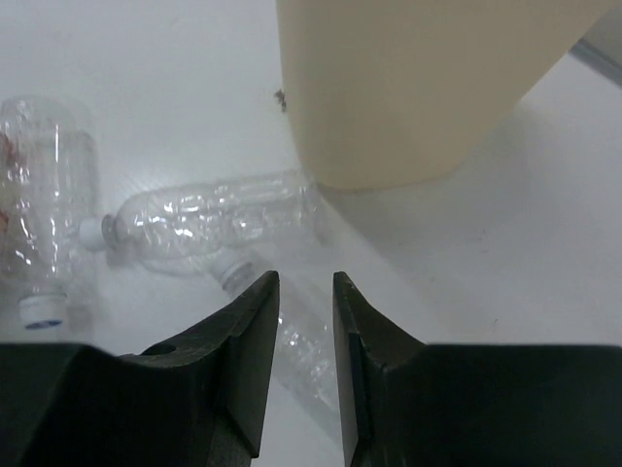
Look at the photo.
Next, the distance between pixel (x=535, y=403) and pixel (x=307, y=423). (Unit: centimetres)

33 centimetres

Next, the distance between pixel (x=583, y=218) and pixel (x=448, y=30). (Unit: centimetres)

32 centimetres

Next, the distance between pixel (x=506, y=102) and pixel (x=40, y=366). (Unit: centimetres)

31 centimetres

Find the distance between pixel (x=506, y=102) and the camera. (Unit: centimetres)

28 centimetres

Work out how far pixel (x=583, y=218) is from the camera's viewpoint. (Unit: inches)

16 inches

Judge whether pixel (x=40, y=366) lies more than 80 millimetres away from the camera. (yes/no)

no

